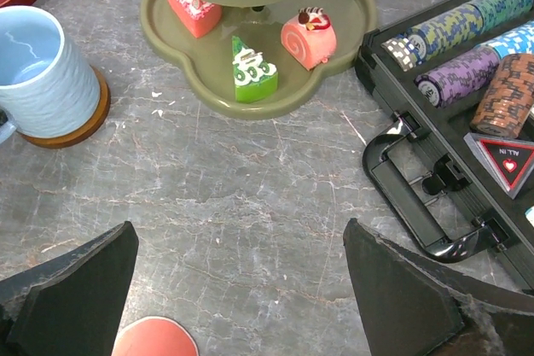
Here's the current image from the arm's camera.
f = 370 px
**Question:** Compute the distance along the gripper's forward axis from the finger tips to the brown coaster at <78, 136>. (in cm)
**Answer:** 20.7 cm.

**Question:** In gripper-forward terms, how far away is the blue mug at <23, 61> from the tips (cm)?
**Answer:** 25.8 cm.

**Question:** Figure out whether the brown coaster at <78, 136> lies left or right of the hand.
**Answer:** Left.

